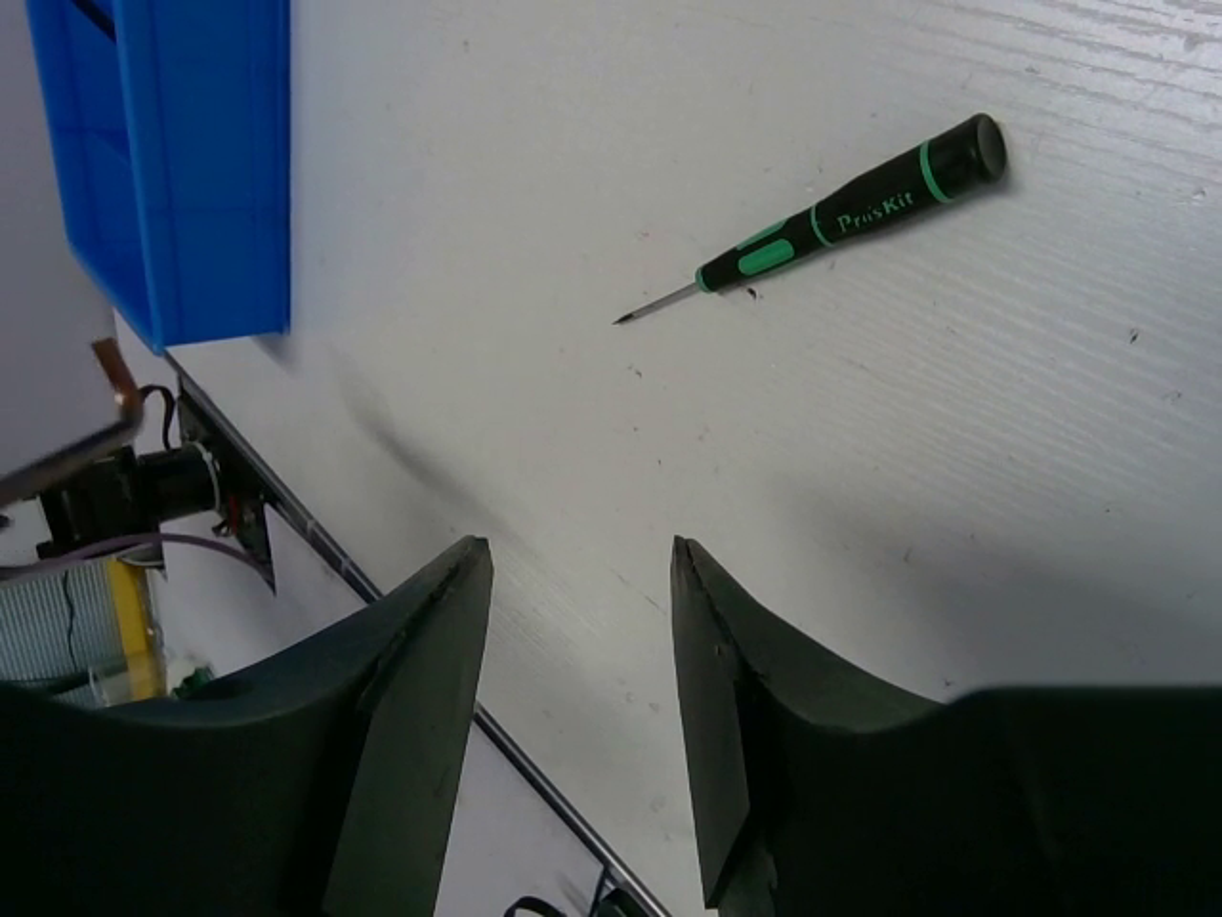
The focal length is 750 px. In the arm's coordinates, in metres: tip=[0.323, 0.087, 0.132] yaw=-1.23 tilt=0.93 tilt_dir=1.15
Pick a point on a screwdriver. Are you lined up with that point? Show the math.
Screwdriver: at (940, 170)
Going straight down, the gripper lands at: (865, 442)
Offset right in the image ≈ 0.021 m
Offset up in the image ≈ 0.076 m
Image right, in the arm's axes = (cos(yaw), sin(yaw)) = (cos(-1.23), sin(-1.23)) = (0.334, -0.942)
Image up, in the arm's axes = (-sin(yaw), cos(yaw)) = (0.942, 0.334)
Move = offset right × image right + offset up × image up = 0.021 × (0.334, -0.942) + 0.076 × (0.942, 0.334) = (0.079, 0.006) m
Goal = tip + move = (0.323, 0.087) + (0.079, 0.006) = (0.402, 0.093) m
Distance to move = √(0.079² + 0.006²) = 0.079 m
Lined up (within 0.02 m)? 0.079 ≥ 0.02, so no
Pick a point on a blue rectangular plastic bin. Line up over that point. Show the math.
Blue rectangular plastic bin: at (163, 90)
Going straight down, the gripper lands at: (865, 442)
Offset right in the image ≈ -0.372 m
Offset up in the image ≈ 0.133 m
Image right, in the arm's axes = (cos(yaw), sin(yaw)) = (cos(-1.23), sin(-1.23)) = (0.334, -0.942)
Image up, in the arm's axes = (-sin(yaw), cos(yaw)) = (0.942, 0.334)
Move = offset right × image right + offset up × image up = -0.372 × (0.334, -0.942) + 0.133 × (0.942, 0.334) = (0.001, 0.395) m
Goal = tip + move = (0.323, 0.087) + (0.001, 0.395) = (0.324, 0.482) m
Distance to move = √(0.001² + 0.395²) = 0.395 m
Already lined up (within 0.02 m)? 0.395 ≥ 0.02, so no
